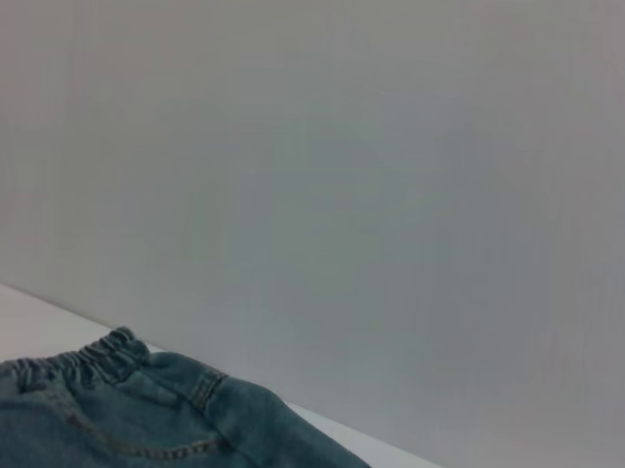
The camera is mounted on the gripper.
Tell me by how much the waist at (80, 361) is farther from the camera than the spot at pixel (539, 87).

9.7 cm

Is the spot at pixel (88, 146) nearer than 30 cm to the camera or not?

No

From the camera, how far is the spot at pixel (148, 210)?

60.1 cm

What is the true 3D distance from the waist at (80, 361) to the spot at pixel (559, 236)?

34.2 cm

How far away does the spot at pixel (620, 123) sit from the point where this was shot?

37.0 cm

Distance of the spot at pixel (559, 236) from camera < 60 cm?

Yes

Range to the spot at pixel (547, 317)?

40.1 cm

